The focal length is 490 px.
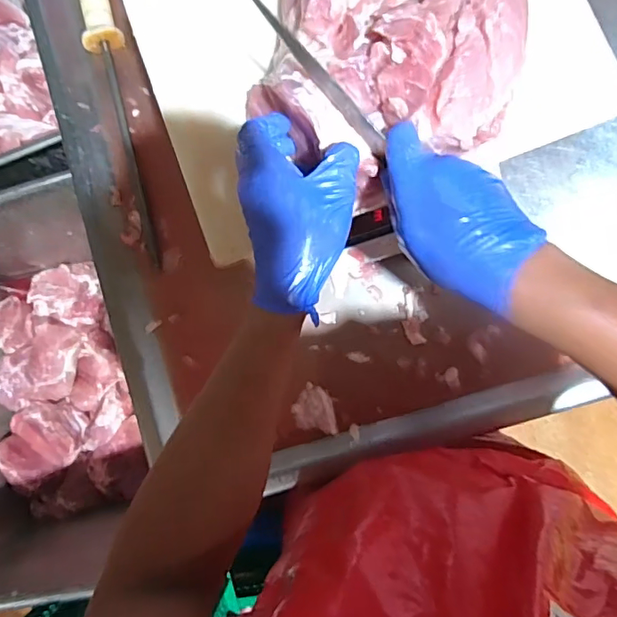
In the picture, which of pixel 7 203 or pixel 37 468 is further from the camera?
pixel 37 468

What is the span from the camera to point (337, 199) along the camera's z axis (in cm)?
33.2

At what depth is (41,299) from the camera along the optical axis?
1.215m

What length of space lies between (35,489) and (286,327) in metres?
1.113

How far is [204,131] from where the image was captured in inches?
17.09

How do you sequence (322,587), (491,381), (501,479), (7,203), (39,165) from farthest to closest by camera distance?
(39,165), (7,203), (491,381), (501,479), (322,587)

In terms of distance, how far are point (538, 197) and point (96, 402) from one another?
3.522ft

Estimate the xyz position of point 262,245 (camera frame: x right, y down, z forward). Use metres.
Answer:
(-0.032, -0.044, 0.341)

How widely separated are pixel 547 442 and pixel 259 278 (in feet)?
4.351

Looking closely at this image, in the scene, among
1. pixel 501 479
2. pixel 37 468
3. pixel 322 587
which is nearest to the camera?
pixel 322 587

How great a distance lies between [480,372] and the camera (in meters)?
0.583

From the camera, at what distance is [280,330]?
33.8cm

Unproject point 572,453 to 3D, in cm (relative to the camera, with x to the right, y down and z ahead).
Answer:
(71.6, 39.4, 139.6)

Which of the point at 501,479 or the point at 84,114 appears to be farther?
the point at 84,114

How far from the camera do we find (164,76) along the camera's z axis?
1.461ft

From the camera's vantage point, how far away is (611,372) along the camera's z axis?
30.3cm

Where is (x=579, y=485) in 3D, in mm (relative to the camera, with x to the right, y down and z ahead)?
(247, 162, 470)

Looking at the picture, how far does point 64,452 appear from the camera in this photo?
46.47 inches

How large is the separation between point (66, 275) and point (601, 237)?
1160 mm

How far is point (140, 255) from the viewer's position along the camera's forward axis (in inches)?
24.29

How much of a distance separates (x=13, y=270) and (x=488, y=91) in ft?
4.106

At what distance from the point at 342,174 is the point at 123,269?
0.381 m
